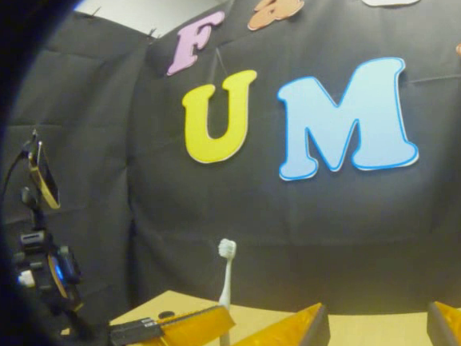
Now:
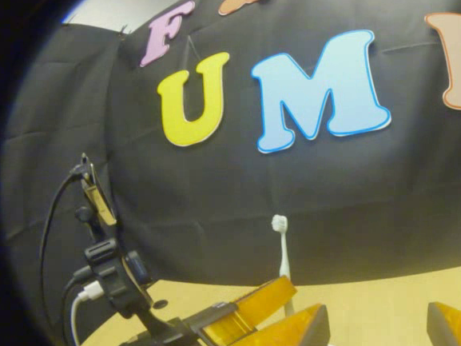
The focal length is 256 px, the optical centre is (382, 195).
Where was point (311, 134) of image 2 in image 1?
[334, 165]
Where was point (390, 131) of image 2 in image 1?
[417, 168]
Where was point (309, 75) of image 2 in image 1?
[336, 103]
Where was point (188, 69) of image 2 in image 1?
[215, 84]
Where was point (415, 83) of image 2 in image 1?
[445, 118]
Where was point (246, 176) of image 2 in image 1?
[265, 201]
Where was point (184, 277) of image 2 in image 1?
[192, 292]
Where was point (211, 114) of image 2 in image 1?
[234, 133]
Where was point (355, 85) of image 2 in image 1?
[383, 117]
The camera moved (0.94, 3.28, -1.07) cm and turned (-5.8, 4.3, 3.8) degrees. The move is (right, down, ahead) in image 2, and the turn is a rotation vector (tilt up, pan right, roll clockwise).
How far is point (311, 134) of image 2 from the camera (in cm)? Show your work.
In image 1: (334, 165)
Lens distortion: too large to triangulate
Depth by eye ≈ 53.8 cm
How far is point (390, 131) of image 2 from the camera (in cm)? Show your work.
In image 1: (417, 168)
Lens distortion: too large to triangulate
Depth by eye ≈ 52.0 cm
